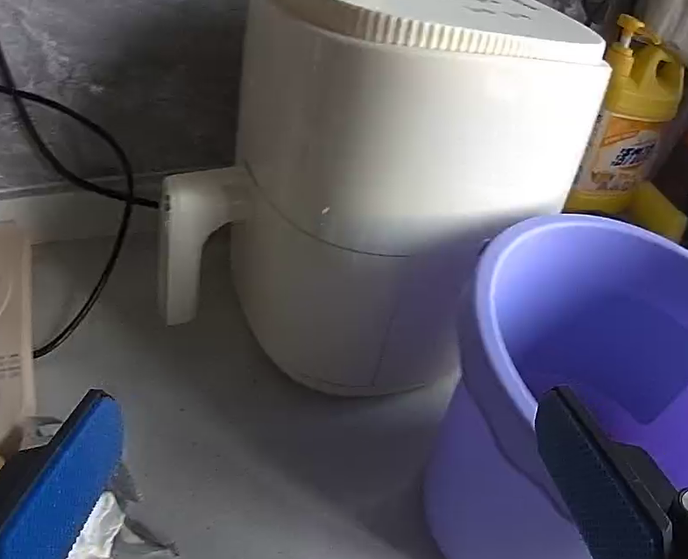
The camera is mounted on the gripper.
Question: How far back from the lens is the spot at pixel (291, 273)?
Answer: approximately 11.9 inches

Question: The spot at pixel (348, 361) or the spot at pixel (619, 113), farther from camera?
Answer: the spot at pixel (619, 113)

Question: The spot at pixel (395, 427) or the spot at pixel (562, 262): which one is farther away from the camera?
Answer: the spot at pixel (395, 427)

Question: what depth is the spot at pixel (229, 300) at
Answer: approximately 16.4 inches

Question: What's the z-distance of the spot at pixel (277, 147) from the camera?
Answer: approximately 10.9 inches

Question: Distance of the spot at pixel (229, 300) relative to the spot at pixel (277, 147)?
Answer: approximately 6.9 inches

